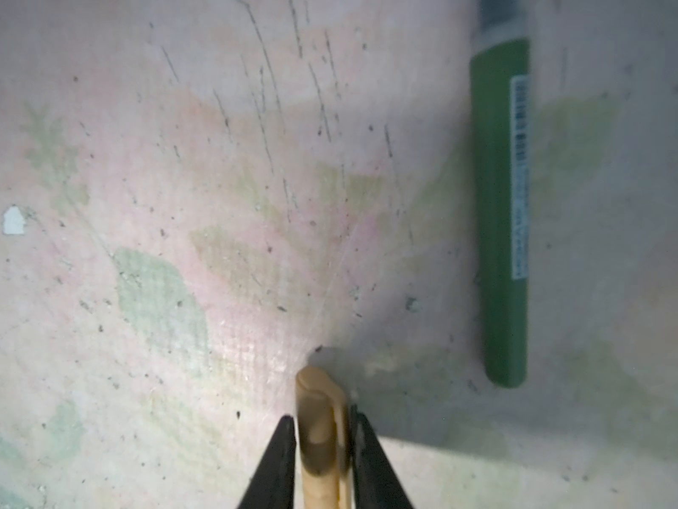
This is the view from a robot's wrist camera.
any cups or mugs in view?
No, there are no cups or mugs in view.
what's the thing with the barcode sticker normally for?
It looks like a pen or marker, normally used for writing or drawing.
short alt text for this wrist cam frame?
Gripper above a scuffed leaf-patterned surface
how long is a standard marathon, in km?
About 42.2 km
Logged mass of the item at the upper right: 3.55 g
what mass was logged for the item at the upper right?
The logged mass is 3.55 g.
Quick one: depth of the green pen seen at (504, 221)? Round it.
3 inches
